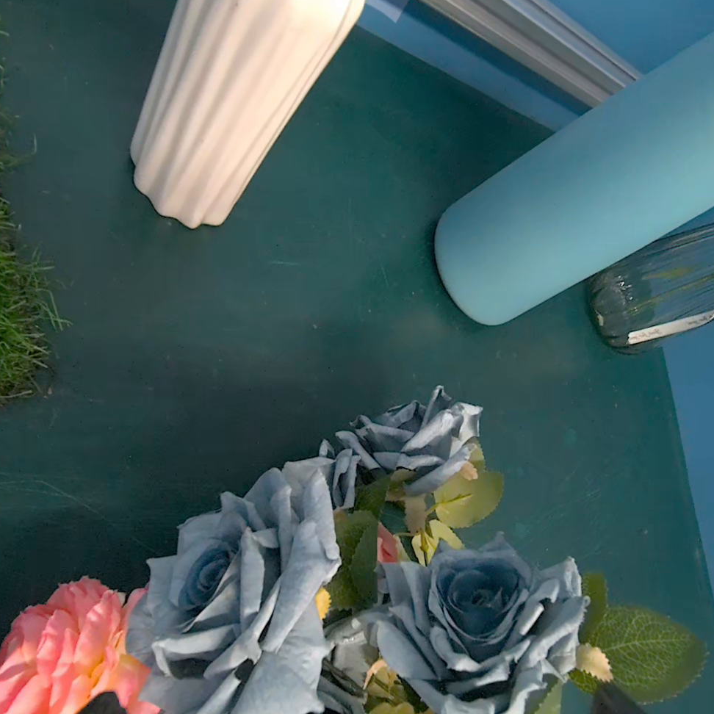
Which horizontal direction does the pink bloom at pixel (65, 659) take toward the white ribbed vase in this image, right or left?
right
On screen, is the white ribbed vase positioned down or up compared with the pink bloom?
up
